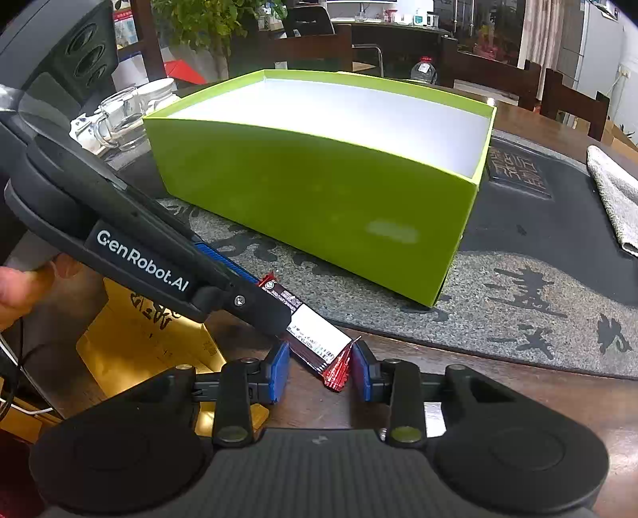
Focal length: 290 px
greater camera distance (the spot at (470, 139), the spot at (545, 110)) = the spot at (545, 110)
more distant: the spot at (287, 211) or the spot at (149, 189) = the spot at (149, 189)
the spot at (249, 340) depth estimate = 18 centimeters
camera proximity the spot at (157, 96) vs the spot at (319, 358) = the spot at (319, 358)
